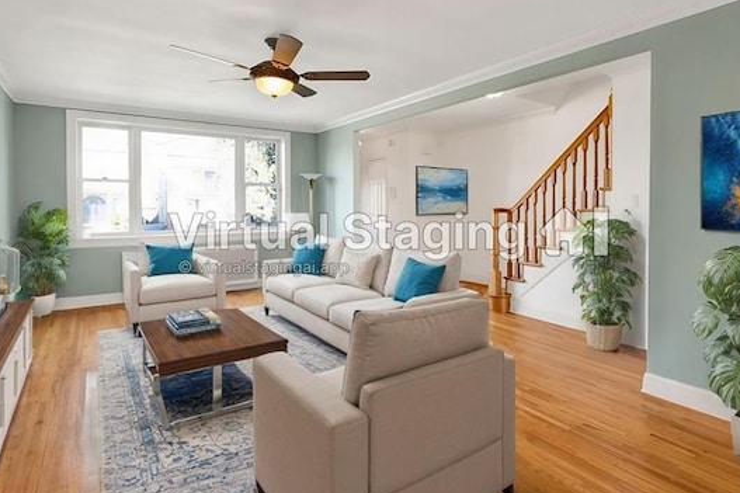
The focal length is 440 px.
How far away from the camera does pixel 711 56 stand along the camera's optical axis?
8.41ft

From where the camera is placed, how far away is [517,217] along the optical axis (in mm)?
5319

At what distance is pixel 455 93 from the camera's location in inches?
176

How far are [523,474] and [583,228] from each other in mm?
2603

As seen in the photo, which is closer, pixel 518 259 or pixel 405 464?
pixel 405 464

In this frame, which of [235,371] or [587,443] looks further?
[235,371]

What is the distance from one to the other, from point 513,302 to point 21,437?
4.52m

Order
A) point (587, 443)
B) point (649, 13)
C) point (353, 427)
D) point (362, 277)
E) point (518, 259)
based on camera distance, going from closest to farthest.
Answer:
point (353, 427) → point (587, 443) → point (649, 13) → point (362, 277) → point (518, 259)

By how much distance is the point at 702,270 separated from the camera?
2.57 m

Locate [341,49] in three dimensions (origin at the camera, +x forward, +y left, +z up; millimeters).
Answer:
(3582, 222, 1599)

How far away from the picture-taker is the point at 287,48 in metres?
2.99

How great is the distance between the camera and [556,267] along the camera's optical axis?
4.66 metres

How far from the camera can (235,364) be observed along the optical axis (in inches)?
142

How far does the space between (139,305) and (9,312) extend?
1.29m

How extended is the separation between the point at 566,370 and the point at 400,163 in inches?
182

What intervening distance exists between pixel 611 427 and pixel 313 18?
319cm

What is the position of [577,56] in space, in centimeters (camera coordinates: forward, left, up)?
(331, -161, 146)

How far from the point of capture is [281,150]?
701 cm

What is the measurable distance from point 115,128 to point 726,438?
22.2ft

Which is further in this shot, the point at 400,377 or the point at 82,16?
the point at 82,16

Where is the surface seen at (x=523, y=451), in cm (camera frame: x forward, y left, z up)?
(227, -80, -106)

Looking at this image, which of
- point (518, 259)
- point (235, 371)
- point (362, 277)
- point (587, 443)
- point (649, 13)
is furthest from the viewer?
point (518, 259)

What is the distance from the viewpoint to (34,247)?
17.0 ft
